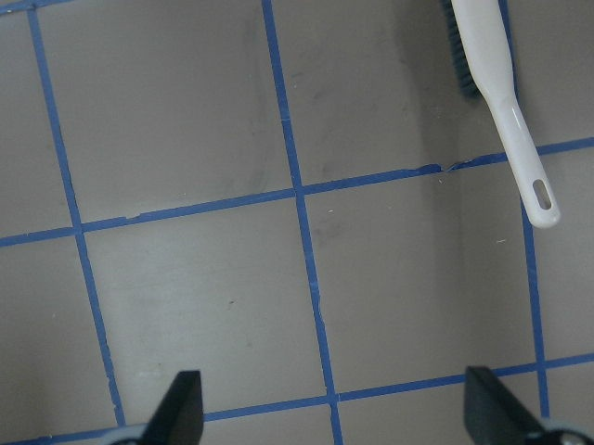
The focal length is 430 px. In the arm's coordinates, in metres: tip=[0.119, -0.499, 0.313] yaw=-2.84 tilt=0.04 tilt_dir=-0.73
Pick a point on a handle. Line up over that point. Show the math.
Handle: at (536, 195)
Spot straight below the gripper: (317, 259)
Error right in the picture ≈ 0.192 m
Error up in the picture ≈ 0.068 m
Picture right, in the arm's axes = (cos(yaw), sin(yaw)) = (cos(-2.84), sin(-2.84)) = (-0.955, -0.297)
Picture up, in the arm's axes = (-sin(yaw), cos(yaw)) = (0.297, -0.955)
Move = error right × picture right + error up × picture up = 0.192 × (-0.955, -0.297) + 0.068 × (0.297, -0.955) = (-0.163, -0.122) m
New position = tip + move = (0.119, -0.499) + (-0.163, -0.122) = (-0.044, -0.621) m
Distance to move = √((-0.163)² + (-0.122)²) = 0.204 m
Lined up before moving (within 0.02 m)? 0.204 ≥ 0.02, so no
